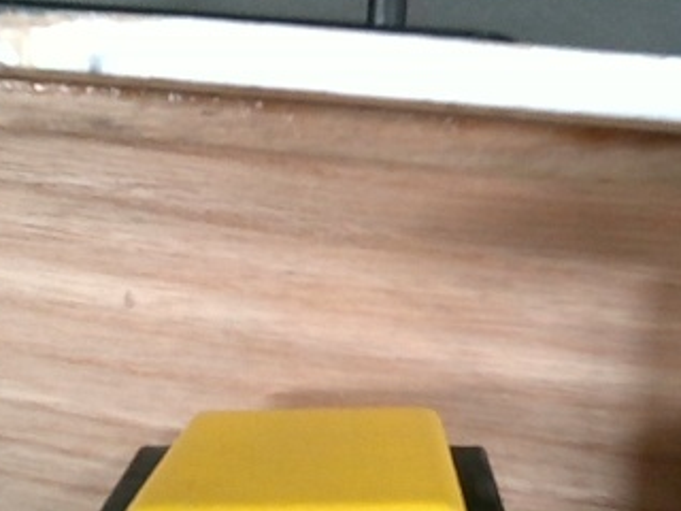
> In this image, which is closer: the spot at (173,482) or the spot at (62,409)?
It's the spot at (173,482).
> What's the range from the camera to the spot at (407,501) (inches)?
About 5.1 in.
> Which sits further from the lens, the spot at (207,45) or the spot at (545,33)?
The spot at (545,33) is further away.
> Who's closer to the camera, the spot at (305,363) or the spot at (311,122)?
Should be the spot at (311,122).
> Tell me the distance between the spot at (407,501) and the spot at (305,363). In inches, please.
The distance is about 2.6 in.
